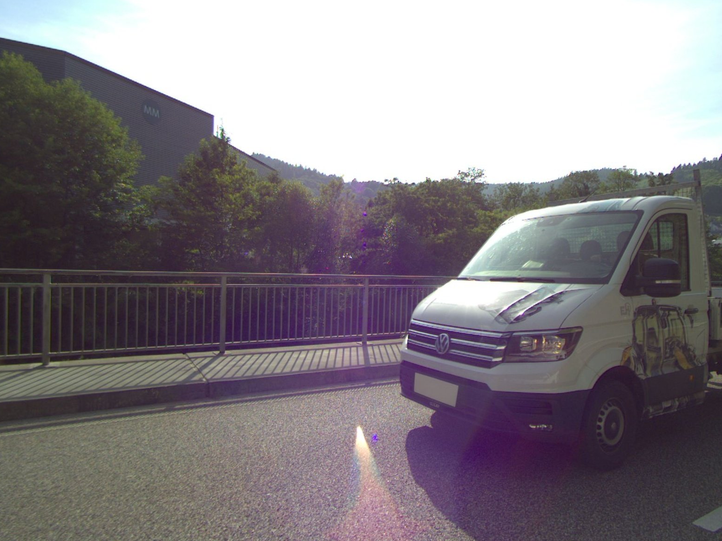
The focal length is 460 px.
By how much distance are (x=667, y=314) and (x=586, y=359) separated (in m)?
0.97

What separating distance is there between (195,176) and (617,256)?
3137 cm

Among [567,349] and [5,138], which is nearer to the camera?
[567,349]

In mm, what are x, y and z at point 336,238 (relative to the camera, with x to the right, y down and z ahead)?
(-1811, -2239, 33164)

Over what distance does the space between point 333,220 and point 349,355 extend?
982 inches

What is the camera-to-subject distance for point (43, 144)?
2303 centimetres

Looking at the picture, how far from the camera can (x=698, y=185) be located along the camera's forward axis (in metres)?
4.62

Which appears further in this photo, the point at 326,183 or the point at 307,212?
the point at 326,183

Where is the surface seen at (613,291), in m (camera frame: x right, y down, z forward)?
(2.28, 0.18, 4.12)

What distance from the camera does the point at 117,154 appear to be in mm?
26476

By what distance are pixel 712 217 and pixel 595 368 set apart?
236cm

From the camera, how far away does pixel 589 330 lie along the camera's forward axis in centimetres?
405

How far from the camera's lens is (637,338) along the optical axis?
12.8ft

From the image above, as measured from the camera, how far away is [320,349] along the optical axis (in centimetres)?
740

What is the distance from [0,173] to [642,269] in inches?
1082

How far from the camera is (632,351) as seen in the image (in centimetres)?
385

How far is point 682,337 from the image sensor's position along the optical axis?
167 inches

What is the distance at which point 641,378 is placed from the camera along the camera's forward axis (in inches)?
153

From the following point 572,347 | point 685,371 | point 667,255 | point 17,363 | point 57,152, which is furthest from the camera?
point 57,152

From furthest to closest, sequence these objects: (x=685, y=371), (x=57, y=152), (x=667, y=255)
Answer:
(x=57, y=152), (x=667, y=255), (x=685, y=371)

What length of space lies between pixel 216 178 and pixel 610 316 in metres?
28.9

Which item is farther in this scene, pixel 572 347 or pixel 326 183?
pixel 326 183

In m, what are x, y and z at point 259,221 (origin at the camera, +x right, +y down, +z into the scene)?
(-6.93, -3.23, 31.24)
